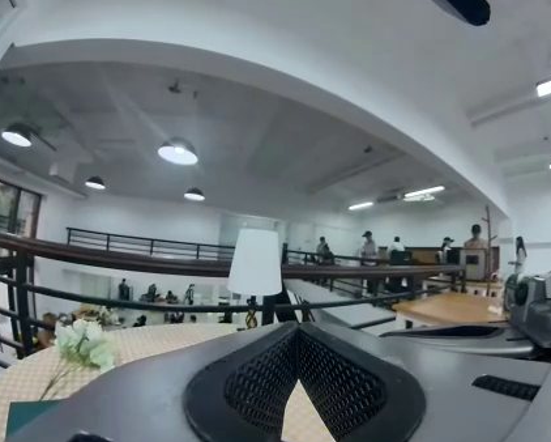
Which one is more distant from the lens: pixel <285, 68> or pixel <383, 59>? pixel <383, 59>
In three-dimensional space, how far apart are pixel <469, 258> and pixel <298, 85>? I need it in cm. approximately 307 centimetres
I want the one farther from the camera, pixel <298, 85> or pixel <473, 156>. pixel <473, 156>
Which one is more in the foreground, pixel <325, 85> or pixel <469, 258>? pixel <325, 85>
